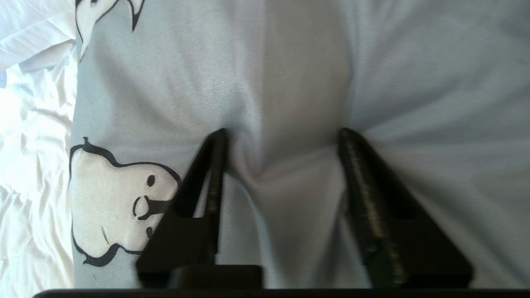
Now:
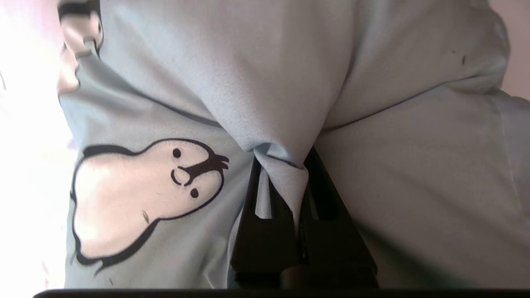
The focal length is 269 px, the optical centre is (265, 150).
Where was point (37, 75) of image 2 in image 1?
out of view
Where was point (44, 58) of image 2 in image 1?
out of view
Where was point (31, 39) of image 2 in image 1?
out of view
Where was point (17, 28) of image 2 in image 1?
out of view
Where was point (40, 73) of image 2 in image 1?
out of view
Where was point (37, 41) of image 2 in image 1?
out of view
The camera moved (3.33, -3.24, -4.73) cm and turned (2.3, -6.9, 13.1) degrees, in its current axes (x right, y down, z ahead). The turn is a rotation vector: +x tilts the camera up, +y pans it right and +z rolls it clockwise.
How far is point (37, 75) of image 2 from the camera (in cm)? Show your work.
Same point in image 1: out of view, so can't triangulate
Estimated depth ≈ 58.5 cm
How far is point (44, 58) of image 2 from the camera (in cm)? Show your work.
Same point in image 1: out of view, so can't triangulate
Estimated depth ≈ 56.7 cm
